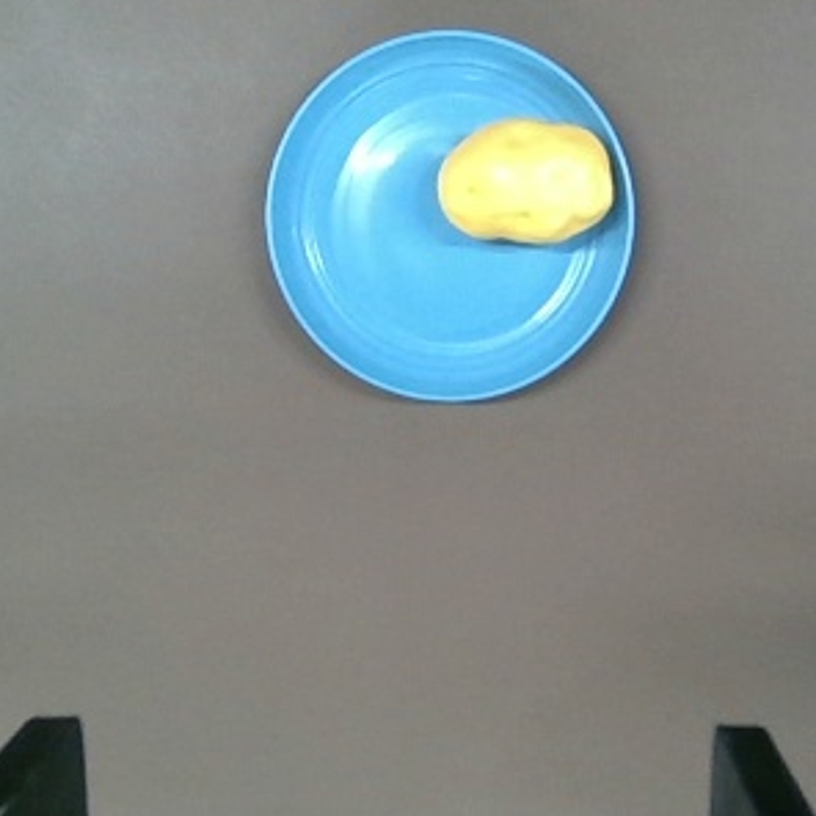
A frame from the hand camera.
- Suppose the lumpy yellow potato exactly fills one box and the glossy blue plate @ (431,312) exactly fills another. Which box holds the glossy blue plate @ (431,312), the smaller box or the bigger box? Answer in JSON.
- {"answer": "the bigger box"}
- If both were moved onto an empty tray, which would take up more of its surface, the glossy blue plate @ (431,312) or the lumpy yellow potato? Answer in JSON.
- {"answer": "the glossy blue plate"}
